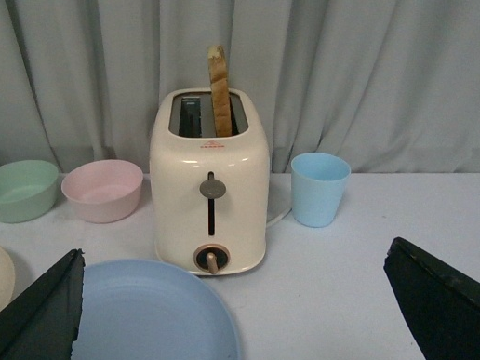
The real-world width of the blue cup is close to 6.6 centimeters.
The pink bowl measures 11.3 centimeters across.
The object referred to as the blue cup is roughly 10.2 centimeters long.
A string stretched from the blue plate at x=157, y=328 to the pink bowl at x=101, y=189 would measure 27.8 centimeters.
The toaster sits 35.7 centimeters from the camera.
